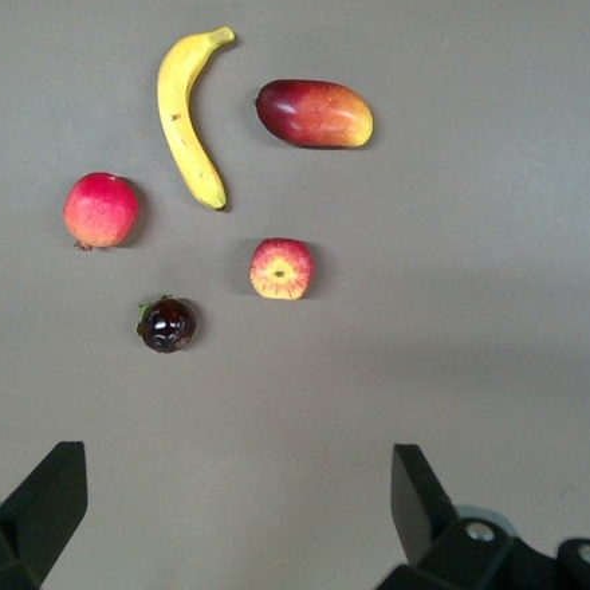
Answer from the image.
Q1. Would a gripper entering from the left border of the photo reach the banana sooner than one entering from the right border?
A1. Yes

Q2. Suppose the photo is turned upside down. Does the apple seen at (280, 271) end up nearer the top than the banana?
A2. Yes

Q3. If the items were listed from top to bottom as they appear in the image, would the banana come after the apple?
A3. No

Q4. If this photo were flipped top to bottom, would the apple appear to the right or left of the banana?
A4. Right

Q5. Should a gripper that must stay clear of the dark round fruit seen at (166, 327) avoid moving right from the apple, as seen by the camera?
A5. No

